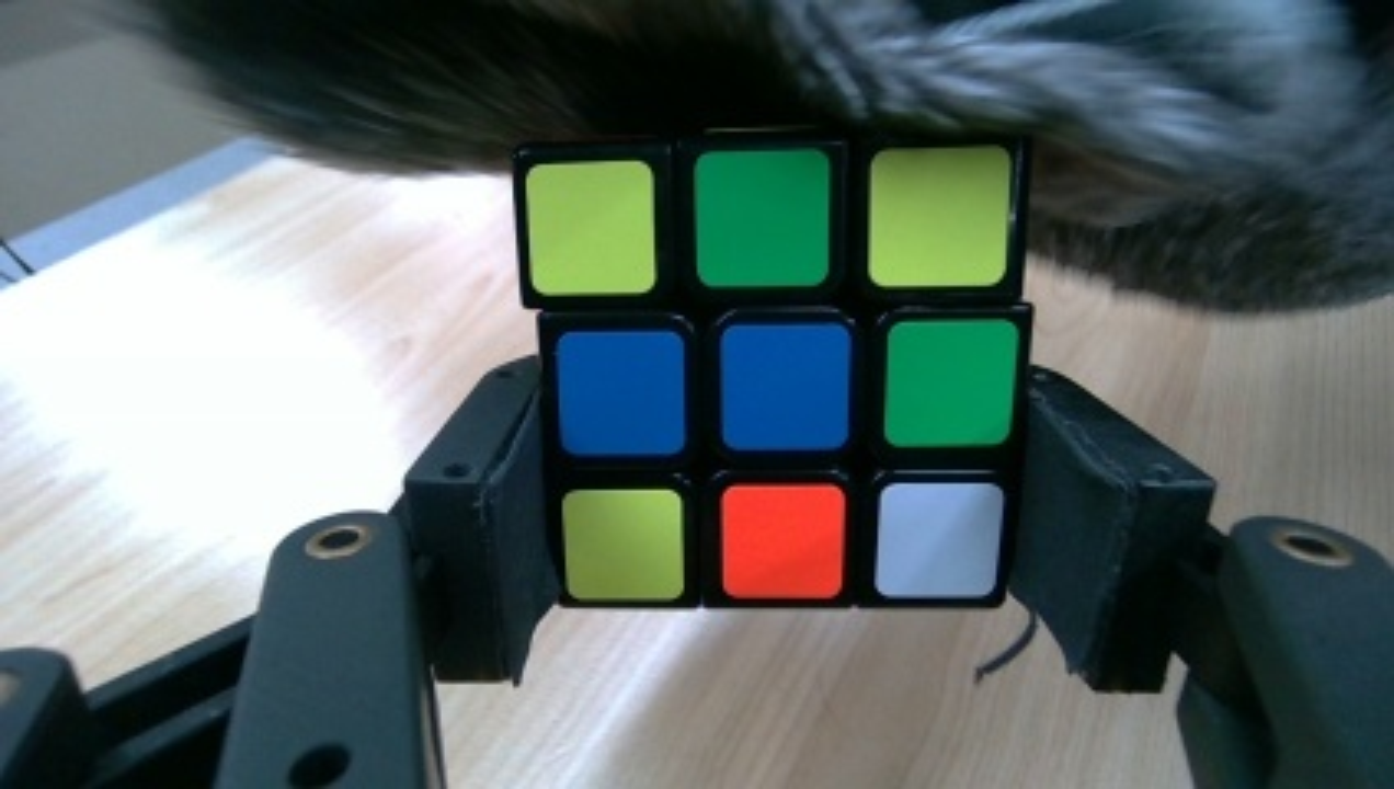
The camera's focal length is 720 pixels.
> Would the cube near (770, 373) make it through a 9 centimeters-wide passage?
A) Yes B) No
A
